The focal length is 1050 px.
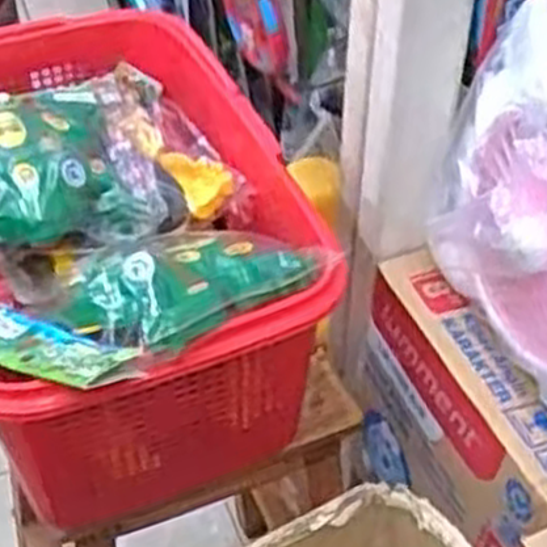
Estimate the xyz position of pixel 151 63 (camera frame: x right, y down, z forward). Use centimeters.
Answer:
(-10.5, -18.1, 93.5)

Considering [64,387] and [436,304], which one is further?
[436,304]

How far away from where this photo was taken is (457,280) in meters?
0.821

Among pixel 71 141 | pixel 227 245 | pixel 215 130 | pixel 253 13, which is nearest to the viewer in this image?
pixel 227 245

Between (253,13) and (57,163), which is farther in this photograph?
(253,13)

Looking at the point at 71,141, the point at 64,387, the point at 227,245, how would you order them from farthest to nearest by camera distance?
the point at 71,141 → the point at 227,245 → the point at 64,387

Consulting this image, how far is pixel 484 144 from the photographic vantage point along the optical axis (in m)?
0.725

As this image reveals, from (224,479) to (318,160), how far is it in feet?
1.233

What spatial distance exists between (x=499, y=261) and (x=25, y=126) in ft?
1.213

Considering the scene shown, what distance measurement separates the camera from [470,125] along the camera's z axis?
76.3 centimetres

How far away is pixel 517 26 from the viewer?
0.718 m

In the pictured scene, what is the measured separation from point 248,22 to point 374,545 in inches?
32.52

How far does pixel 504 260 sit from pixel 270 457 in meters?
0.283

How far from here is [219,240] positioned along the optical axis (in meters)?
0.755

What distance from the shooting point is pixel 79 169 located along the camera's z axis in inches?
30.61

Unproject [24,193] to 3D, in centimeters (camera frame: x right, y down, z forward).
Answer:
(-17.6, -5.6, 76.7)

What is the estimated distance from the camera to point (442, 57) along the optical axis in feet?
2.519

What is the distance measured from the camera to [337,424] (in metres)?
0.900

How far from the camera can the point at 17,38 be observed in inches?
36.17

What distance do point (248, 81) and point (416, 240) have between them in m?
0.645

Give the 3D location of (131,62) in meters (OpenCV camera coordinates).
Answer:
(-0.121, -0.181, 0.931)

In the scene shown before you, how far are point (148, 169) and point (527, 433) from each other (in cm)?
35.8
